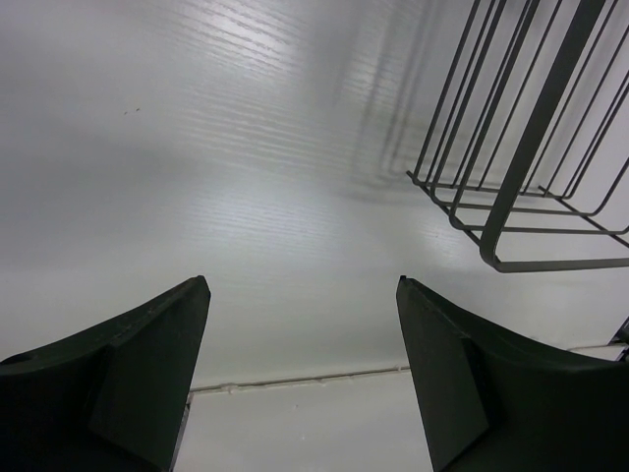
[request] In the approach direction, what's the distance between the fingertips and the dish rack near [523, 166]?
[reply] 2.4 inches.
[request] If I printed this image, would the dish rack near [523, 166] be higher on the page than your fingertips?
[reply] Yes.
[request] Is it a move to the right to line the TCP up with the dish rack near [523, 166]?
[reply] Yes.
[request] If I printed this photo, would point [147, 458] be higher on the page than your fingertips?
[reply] No.
